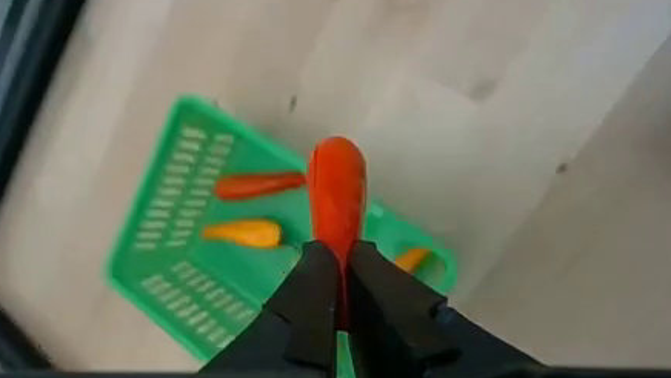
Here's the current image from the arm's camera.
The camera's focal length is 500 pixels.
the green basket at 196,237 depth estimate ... 30 cm.
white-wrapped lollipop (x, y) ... Not in frame.
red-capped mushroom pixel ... No red-capped mushroom in this image.
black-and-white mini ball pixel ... No black-and-white mini ball in this image.
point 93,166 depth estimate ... 33 cm.
